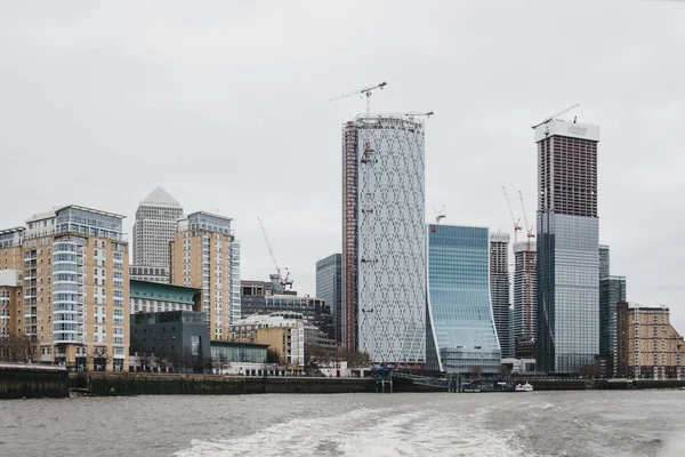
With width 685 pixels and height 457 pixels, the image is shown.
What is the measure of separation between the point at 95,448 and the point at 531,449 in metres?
28.6

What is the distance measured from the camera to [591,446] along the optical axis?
74750 millimetres

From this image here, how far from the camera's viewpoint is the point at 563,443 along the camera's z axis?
75.4 m

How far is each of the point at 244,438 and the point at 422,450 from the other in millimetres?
14301

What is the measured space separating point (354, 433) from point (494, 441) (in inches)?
416

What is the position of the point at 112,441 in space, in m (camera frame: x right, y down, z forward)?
(-16.00, 14.81, 74.12)

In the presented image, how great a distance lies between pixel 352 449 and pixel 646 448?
21.5m

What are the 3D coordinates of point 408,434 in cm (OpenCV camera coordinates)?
(489, 1534, 7931)

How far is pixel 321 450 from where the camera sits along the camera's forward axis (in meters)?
65.4

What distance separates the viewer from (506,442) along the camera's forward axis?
73938mm

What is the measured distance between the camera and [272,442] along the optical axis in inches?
2778

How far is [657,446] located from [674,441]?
15.7ft

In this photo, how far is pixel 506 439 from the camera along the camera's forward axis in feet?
253

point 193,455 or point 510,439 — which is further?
point 510,439

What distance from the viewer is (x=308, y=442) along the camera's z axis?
70188 millimetres

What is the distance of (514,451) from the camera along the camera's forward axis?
221 ft

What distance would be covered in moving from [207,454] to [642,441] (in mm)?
33424

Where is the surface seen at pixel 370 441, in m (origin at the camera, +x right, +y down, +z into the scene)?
(1.87, 14.26, 71.38)

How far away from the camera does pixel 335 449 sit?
66125mm
